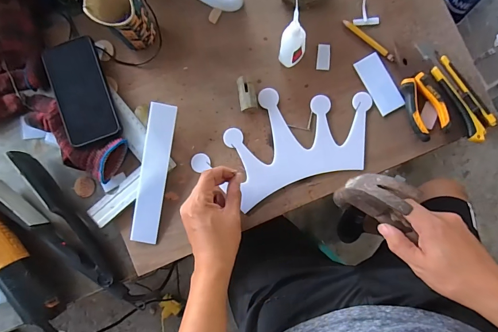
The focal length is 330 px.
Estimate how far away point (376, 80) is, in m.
0.499
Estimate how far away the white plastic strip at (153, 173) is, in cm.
49.6
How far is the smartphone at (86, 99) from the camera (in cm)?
50.0
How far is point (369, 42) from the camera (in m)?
0.496
